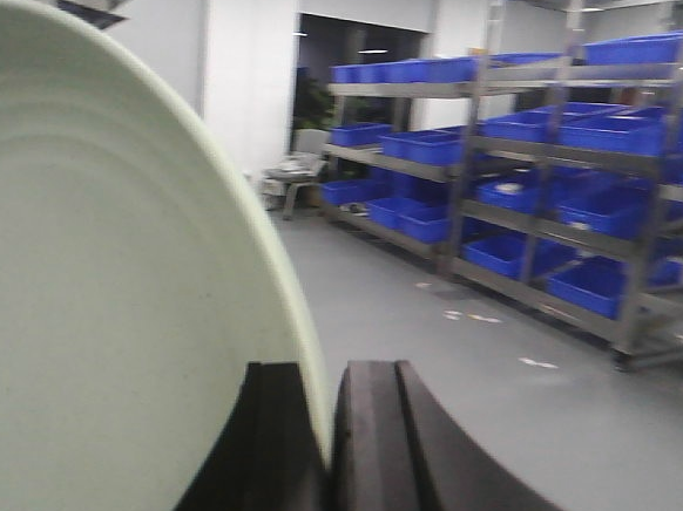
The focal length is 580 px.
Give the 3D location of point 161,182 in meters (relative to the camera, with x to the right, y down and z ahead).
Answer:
(-0.045, -0.018, 0.145)

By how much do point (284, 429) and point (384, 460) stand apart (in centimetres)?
1.6

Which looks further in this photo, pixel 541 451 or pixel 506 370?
pixel 506 370

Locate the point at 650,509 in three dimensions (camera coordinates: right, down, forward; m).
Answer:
(0.912, 0.752, 1.780)

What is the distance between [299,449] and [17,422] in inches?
4.87

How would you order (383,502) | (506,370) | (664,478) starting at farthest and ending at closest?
1. (506,370)
2. (664,478)
3. (383,502)

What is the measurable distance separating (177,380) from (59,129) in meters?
0.077

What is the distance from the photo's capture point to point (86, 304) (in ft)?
0.531

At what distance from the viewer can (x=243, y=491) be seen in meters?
0.077

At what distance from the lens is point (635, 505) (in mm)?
1793

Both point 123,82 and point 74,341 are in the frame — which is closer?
point 123,82

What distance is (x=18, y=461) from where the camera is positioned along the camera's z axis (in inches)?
6.63

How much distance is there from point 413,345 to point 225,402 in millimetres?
2788

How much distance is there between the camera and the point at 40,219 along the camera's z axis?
0.168m

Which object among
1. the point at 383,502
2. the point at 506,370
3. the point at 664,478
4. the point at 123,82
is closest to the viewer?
the point at 383,502

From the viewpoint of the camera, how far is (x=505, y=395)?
2434mm

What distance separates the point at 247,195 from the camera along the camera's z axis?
12.9cm

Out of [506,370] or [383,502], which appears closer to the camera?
[383,502]

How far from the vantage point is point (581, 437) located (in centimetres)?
215.7

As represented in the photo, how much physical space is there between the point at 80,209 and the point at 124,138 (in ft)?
0.088

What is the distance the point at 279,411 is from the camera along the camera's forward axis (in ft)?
0.308

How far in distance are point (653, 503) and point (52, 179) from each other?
2084 millimetres

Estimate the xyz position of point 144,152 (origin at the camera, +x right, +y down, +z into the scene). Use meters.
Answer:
(-0.050, -0.026, 0.146)
